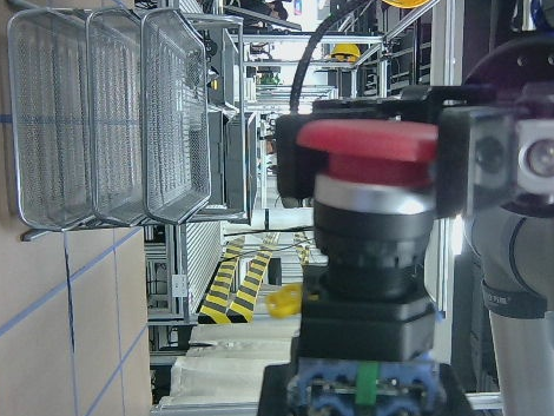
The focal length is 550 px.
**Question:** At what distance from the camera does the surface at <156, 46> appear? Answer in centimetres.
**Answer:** 72.7 cm

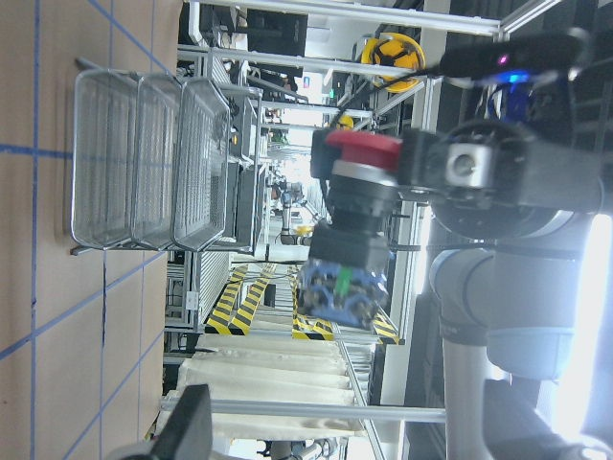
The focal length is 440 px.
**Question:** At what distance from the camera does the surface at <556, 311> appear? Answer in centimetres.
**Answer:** 37.0 cm

